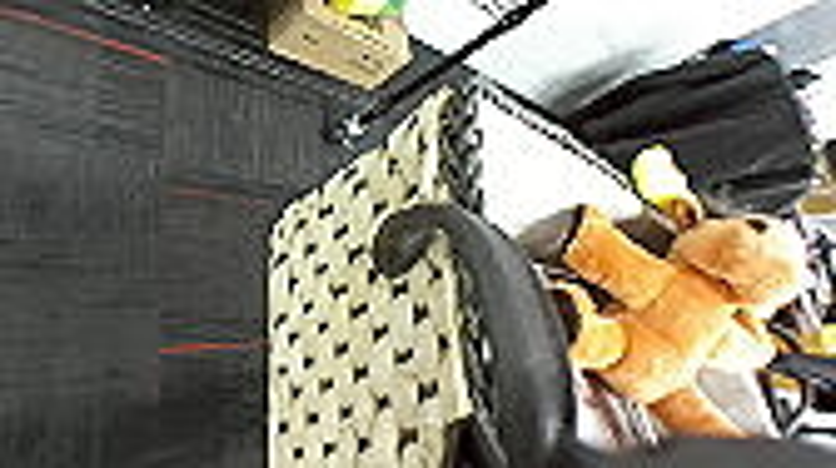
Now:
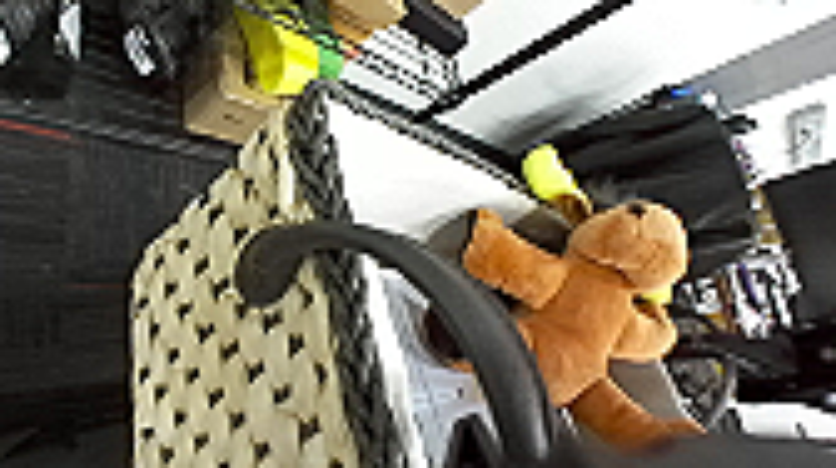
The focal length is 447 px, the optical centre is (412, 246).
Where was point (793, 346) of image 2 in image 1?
out of view
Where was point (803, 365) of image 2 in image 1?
out of view
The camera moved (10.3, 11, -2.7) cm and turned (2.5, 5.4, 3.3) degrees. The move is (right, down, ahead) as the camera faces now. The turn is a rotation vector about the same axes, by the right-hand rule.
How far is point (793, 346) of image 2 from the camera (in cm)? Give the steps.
Same point in image 1: out of view, so can't triangulate
Estimated depth ≈ 34.7 cm
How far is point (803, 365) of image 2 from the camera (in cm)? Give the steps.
Same point in image 1: out of view, so can't triangulate
Estimated depth ≈ 33.8 cm
